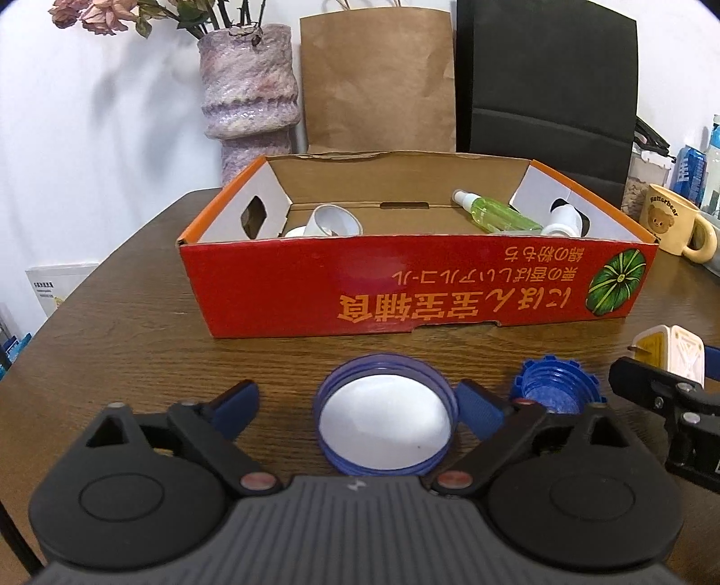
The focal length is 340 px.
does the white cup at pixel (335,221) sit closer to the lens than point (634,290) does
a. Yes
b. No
b. No

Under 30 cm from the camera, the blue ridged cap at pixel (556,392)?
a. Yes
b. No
a. Yes

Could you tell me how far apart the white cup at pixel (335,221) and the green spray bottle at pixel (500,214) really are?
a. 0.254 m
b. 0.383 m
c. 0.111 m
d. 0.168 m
d. 0.168 m

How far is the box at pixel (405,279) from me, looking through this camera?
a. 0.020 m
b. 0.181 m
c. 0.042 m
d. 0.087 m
b. 0.181 m

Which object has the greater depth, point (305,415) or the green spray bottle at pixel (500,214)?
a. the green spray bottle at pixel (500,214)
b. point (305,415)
a. the green spray bottle at pixel (500,214)

